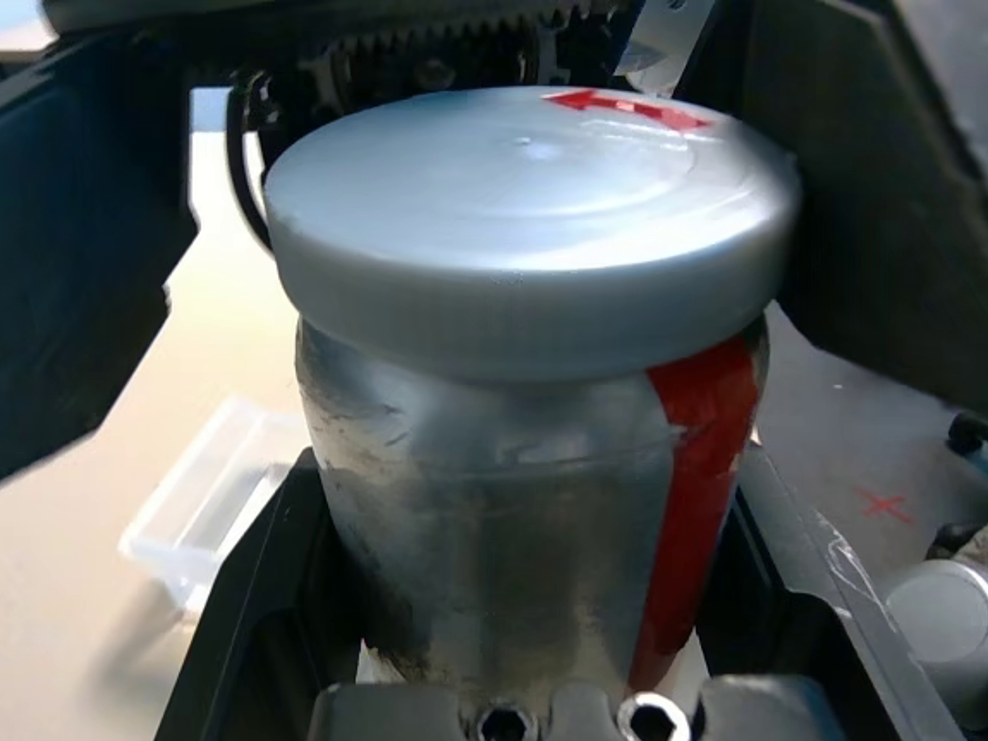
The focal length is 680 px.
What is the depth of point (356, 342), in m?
0.069
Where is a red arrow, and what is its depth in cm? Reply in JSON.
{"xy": [670, 116], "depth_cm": 8.2}
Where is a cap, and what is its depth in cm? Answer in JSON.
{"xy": [526, 232], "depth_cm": 6.3}
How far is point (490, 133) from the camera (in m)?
0.080
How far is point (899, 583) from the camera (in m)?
0.409
